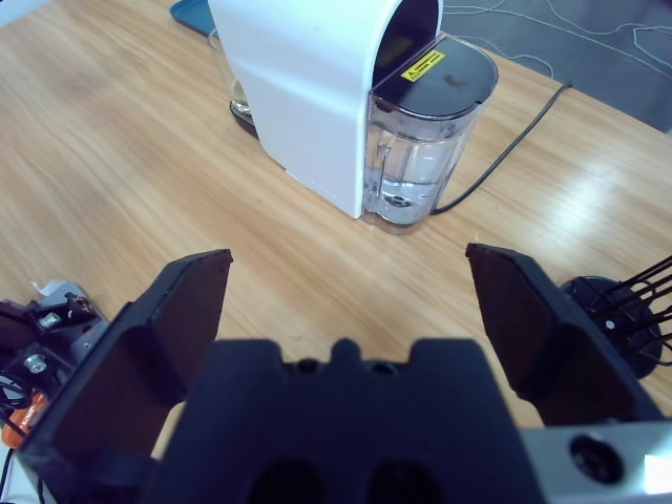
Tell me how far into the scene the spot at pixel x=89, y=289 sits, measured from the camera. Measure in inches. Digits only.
13.6
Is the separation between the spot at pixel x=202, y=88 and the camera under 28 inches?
Yes.
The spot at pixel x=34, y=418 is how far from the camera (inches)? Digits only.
10.9
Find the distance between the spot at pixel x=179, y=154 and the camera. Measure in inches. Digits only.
17.1
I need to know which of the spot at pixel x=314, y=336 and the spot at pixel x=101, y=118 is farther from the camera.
spot at pixel x=101, y=118
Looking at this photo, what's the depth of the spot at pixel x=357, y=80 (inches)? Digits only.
9.1
